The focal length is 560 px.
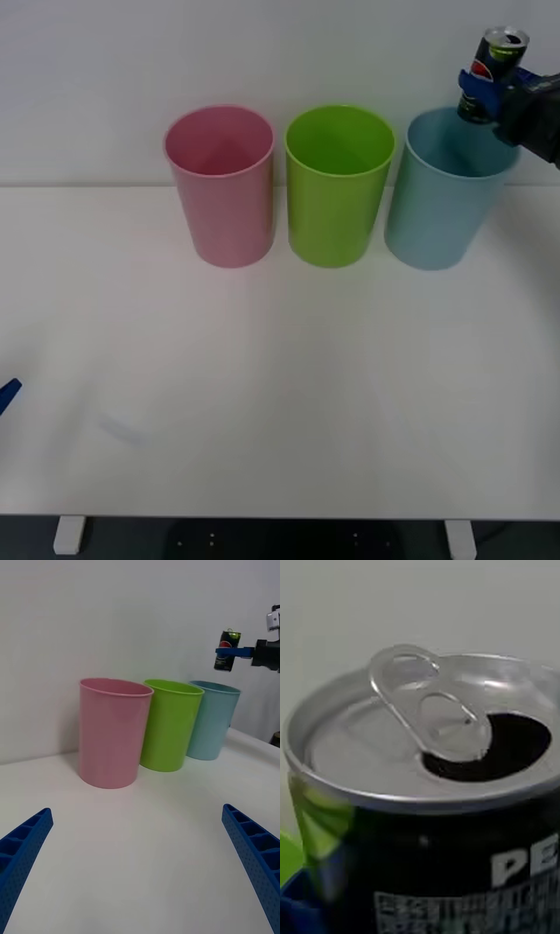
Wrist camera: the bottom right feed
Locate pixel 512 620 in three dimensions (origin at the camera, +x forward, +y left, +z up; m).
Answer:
(0.277, -0.047, 0.064)

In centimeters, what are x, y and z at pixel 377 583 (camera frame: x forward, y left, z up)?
(30.3, 2.4, 9.0)

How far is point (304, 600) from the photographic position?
33.0cm

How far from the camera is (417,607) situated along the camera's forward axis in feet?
0.981

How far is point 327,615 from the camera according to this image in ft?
1.075

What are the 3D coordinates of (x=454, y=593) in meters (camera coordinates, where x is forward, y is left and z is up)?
(0.285, -0.018, 0.080)

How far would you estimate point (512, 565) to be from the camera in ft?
0.863

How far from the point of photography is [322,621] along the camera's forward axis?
331 mm

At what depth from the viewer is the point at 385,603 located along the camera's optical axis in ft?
1.006

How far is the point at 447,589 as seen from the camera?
0.937ft

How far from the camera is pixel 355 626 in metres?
0.323

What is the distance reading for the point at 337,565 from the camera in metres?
0.309
